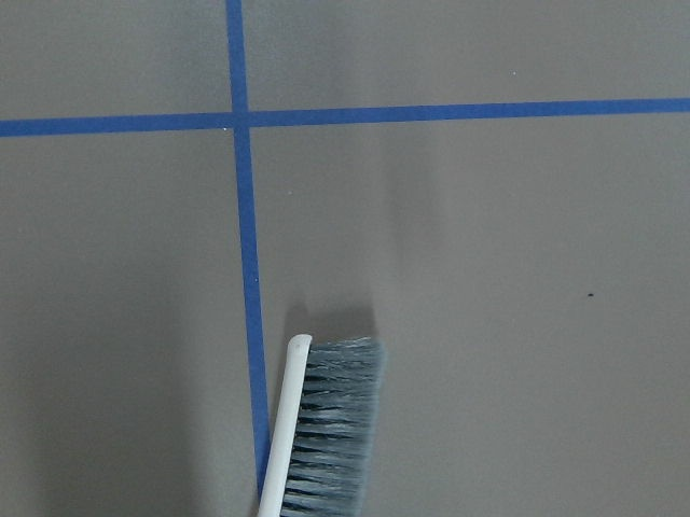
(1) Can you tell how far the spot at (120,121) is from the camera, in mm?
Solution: The camera is 307 mm from the spot at (120,121).
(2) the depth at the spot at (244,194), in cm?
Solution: Close to 31.6 cm.
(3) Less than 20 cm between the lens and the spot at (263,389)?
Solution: no
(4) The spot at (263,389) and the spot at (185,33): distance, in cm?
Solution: Roughly 22.9 cm in a straight line.
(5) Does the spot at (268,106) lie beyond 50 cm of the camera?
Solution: no
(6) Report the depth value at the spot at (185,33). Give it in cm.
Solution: Its depth is about 31.4 cm.
